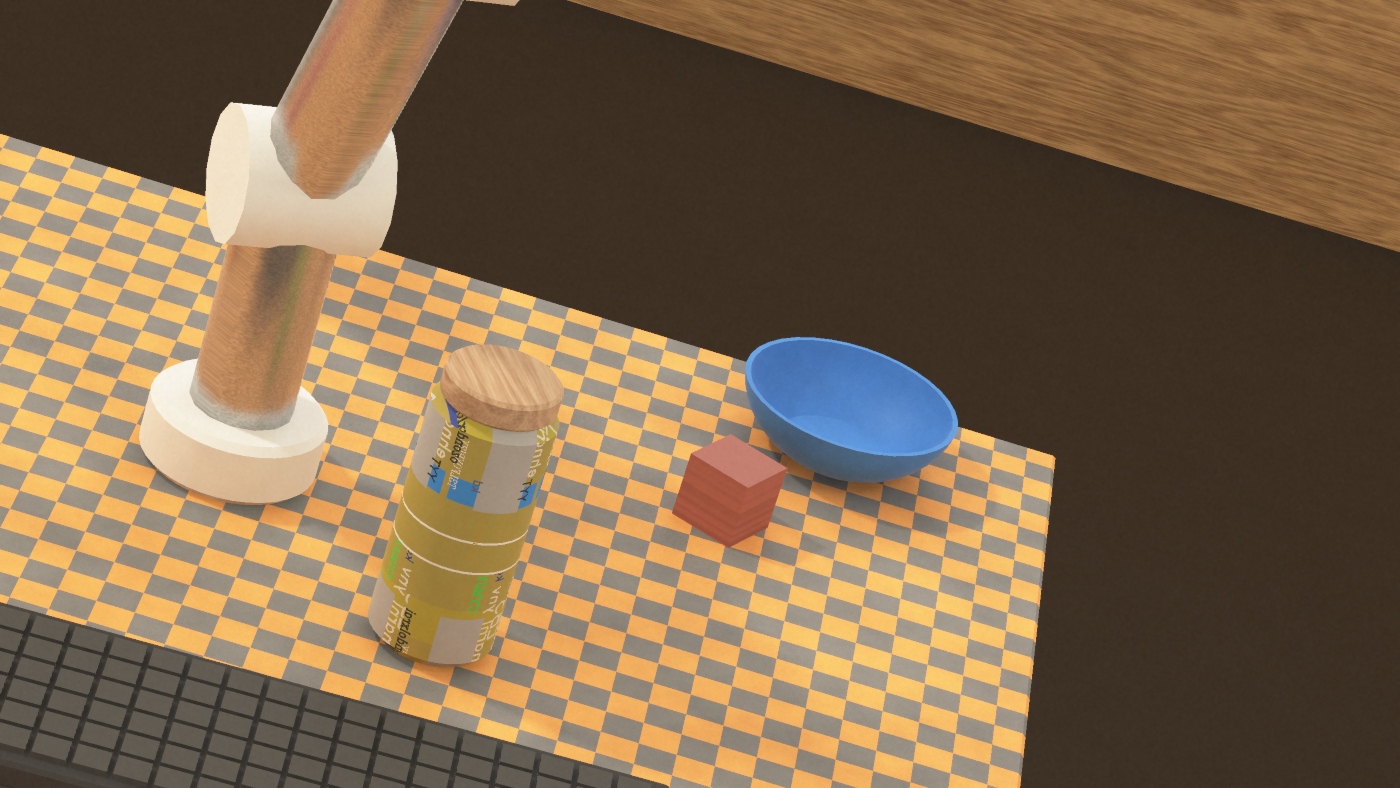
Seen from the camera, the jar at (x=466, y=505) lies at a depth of 2.31 meters.
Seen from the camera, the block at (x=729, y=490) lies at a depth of 2.53 meters.
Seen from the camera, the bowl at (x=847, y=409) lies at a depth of 2.69 meters.
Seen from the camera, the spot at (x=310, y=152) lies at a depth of 2.34 meters.
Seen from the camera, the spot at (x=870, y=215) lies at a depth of 5.05 meters.
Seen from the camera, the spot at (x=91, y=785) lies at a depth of 2.17 meters.
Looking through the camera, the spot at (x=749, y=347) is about 4.72 meters away.
